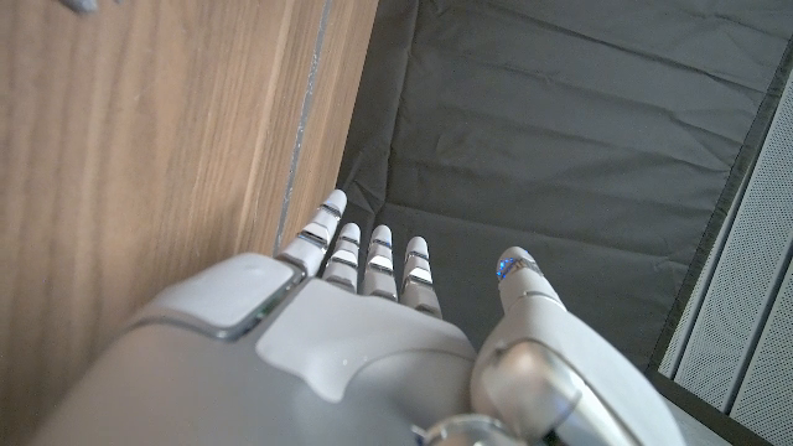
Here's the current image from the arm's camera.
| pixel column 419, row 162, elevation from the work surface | 0.153 m |
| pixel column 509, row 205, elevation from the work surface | 0.366 m |
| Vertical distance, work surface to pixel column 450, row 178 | 0.225 m |
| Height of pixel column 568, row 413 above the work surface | 0.147 m |
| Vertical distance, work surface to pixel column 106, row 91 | 0.000 m |
